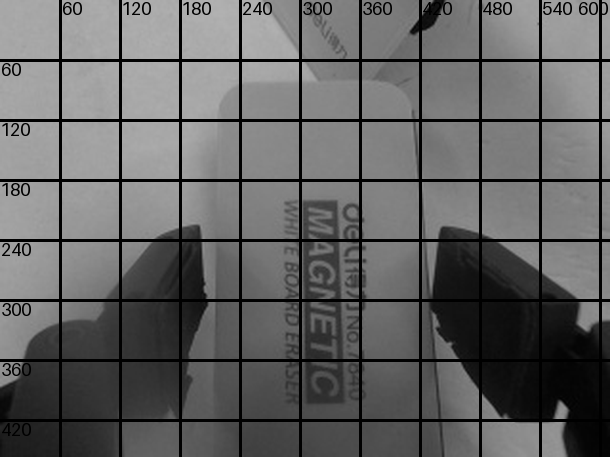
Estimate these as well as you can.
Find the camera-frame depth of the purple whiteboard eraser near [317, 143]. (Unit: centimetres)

Approximately 8.8 centimeters.

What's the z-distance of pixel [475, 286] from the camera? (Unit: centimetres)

It's roughly 7.7 centimeters from the lens.

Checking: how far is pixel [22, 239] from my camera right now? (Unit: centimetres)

11.9 centimeters or so.

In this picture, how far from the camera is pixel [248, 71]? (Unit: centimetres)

It's about 13.7 centimeters away.

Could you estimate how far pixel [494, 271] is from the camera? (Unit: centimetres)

Pixel [494, 271] sits about 7.4 centimeters away.

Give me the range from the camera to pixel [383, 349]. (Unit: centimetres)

About 8.1 centimeters from the camera.

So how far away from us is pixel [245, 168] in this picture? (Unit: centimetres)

Maybe 8.7 centimeters.

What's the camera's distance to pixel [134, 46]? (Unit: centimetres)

Around 13.5 centimeters.

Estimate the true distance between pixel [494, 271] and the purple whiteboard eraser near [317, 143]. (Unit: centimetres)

They're about 4.2 centimeters apart.

